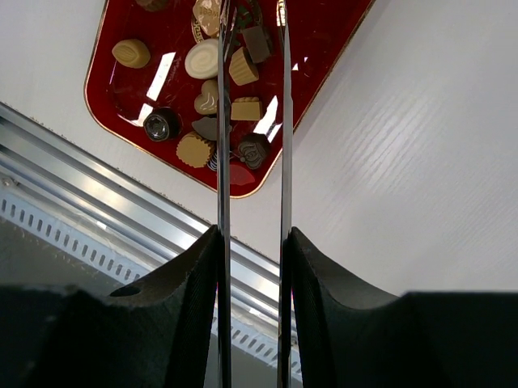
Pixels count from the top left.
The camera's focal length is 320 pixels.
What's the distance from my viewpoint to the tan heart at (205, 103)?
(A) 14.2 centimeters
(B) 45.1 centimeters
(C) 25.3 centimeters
(C) 25.3 centimeters
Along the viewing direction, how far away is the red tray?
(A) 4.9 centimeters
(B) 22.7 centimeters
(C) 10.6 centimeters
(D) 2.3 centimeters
(B) 22.7 centimeters
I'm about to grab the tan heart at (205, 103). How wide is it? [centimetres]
1.7 centimeters.
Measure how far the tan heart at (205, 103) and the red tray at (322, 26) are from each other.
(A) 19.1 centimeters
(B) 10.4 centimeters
(B) 10.4 centimeters
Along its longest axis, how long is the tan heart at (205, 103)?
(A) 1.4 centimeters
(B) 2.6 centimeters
(B) 2.6 centimeters
